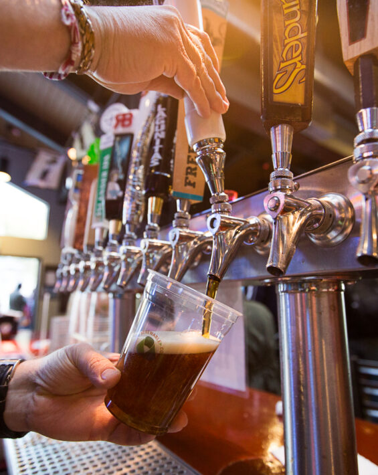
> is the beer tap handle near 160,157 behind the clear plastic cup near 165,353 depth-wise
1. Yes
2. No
1
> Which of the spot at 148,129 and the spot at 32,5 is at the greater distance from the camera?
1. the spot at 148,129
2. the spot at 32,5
1
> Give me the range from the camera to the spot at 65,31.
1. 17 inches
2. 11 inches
1
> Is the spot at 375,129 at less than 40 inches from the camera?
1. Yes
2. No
1
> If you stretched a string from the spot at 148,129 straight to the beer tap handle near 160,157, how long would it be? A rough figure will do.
3 inches.
